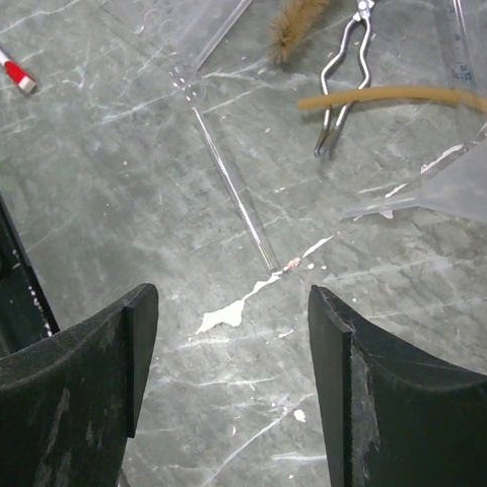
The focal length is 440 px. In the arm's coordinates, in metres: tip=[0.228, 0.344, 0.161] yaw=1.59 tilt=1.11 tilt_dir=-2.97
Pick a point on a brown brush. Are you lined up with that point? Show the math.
Brown brush: pixel (293, 20)
Going straight down, the gripper lands at: (312, 317)
Offset right in the picture ≈ -0.002 m
Offset up in the picture ≈ 0.210 m
Picture right, in the arm's axes = (cos(yaw), sin(yaw)) = (cos(1.59), sin(1.59)) = (-0.019, 1.000)
Picture up, in the arm's axes = (-sin(yaw), cos(yaw)) = (-1.000, -0.019)
Move = offset right * picture right + offset up * picture up = -0.002 * (-0.019, 1.000) + 0.210 * (-1.000, -0.019) = (-0.210, -0.006) m
New position = tip + move = (0.228, 0.344) + (-0.210, -0.006) = (0.018, 0.338) m
Length of the move = sqrt((-0.210)^2 + (-0.006)^2) = 0.210 m
Lined up (within 0.02 m)? 0.210 >= 0.02, so no
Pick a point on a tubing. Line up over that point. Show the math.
Tubing: pixel (433, 93)
Going straight down, the gripper lands at: (312, 317)
Offset right in the picture ≈ 0.087 m
Offset up in the picture ≈ 0.141 m
Picture right, in the arm's axes = (cos(yaw), sin(yaw)) = (cos(1.59), sin(1.59)) = (-0.019, 1.000)
Picture up, in the arm's axes = (-sin(yaw), cos(yaw)) = (-1.000, -0.019)
Move = offset right * picture right + offset up * picture up = 0.087 * (-0.019, 1.000) + 0.141 * (-1.000, -0.019) = (-0.143, 0.084) m
New position = tip + move = (0.228, 0.344) + (-0.143, 0.084) = (0.085, 0.428) m
Length of the move = sqrt((-0.143)^2 + 0.084^2) = 0.166 m
Lined up to begin with (within 0.02 m)? 0.166 >= 0.02, so no
